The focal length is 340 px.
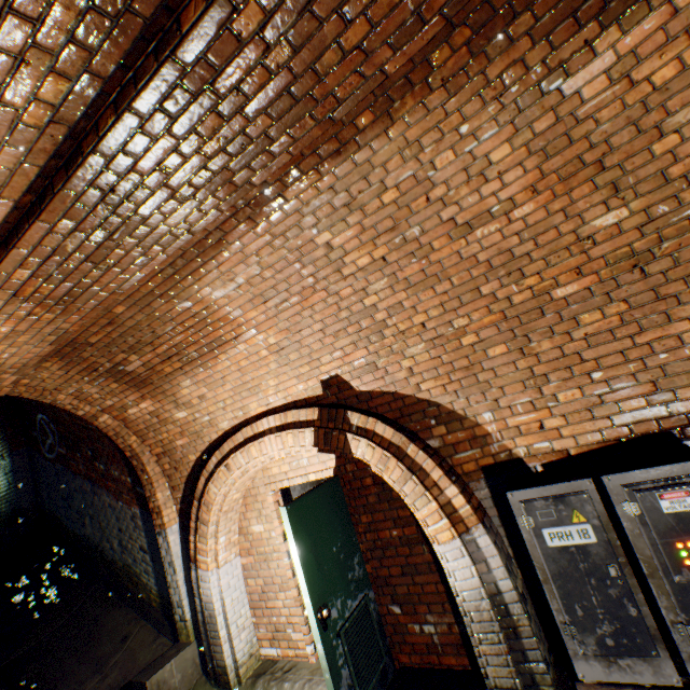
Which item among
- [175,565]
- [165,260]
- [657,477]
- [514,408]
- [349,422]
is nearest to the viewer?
[657,477]

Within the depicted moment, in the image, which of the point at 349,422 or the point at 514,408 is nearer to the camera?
the point at 514,408

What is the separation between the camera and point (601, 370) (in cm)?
276

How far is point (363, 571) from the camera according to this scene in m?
3.90

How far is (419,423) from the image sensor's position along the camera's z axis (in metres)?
3.51

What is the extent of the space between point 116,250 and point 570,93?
118 inches

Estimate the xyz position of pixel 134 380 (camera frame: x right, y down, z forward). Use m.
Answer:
(-2.69, 0.45, 4.40)

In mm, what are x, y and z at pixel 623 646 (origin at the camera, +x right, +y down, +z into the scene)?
(1862, 2013, 2305)

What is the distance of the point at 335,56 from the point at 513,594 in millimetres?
3899

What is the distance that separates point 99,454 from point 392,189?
6981 mm

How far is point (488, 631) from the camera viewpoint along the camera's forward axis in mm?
2895

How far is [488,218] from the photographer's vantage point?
2.60m

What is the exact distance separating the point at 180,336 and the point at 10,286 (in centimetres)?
151

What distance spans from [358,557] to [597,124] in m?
4.39

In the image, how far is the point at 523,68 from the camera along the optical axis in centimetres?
190

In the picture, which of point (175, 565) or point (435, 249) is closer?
point (435, 249)

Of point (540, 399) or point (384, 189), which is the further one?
point (540, 399)

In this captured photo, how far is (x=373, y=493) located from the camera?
397 centimetres

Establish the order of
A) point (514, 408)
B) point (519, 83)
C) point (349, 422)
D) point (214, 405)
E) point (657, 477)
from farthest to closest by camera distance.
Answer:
point (214, 405) > point (349, 422) > point (514, 408) > point (657, 477) > point (519, 83)

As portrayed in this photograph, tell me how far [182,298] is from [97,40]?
2173 mm

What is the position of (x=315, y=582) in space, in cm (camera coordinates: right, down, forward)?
(-28, 225, 326)

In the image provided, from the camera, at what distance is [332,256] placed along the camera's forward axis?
2.94 meters

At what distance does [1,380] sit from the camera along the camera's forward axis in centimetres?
382
